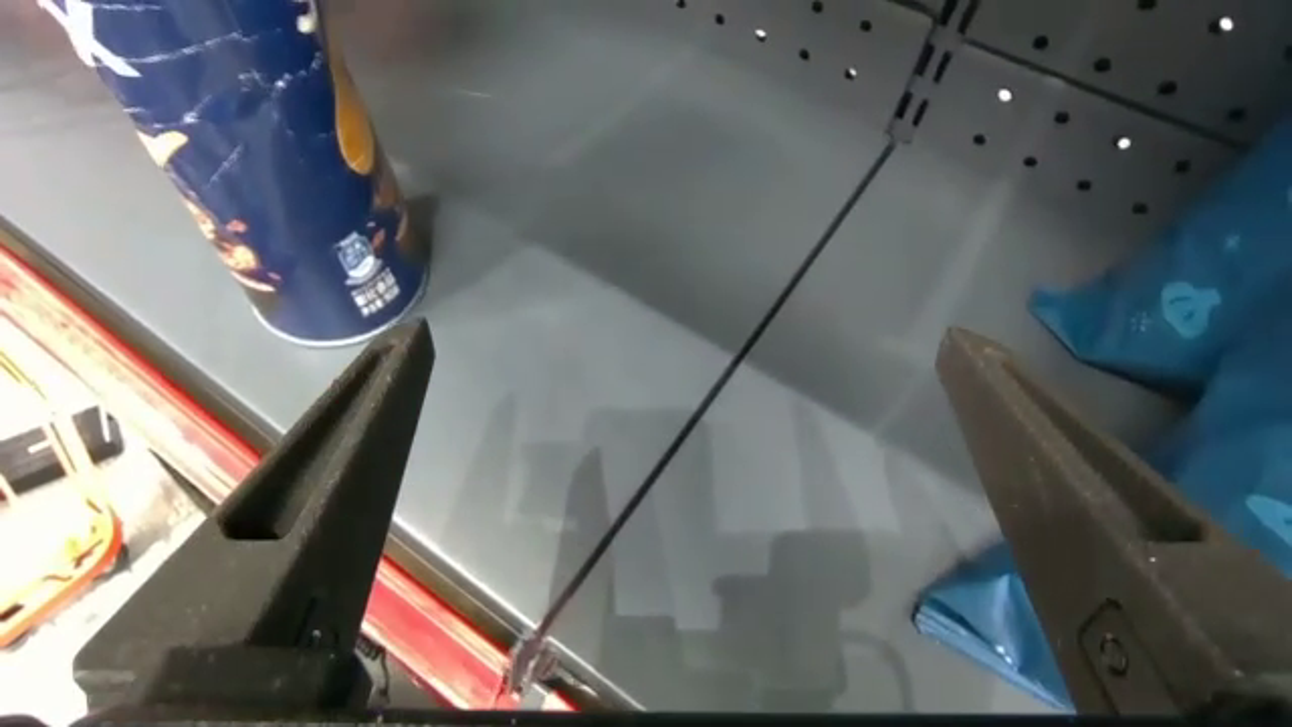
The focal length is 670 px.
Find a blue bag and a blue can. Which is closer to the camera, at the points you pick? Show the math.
Blue bag: at (1151, 320), depth ≈ 25.4 cm
Blue can: at (223, 69), depth ≈ 16.1 cm
Compare the depths: 16.1 < 25.4
Answer: blue can
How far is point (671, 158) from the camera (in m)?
0.339
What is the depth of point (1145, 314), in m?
0.255
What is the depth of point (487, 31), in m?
0.386
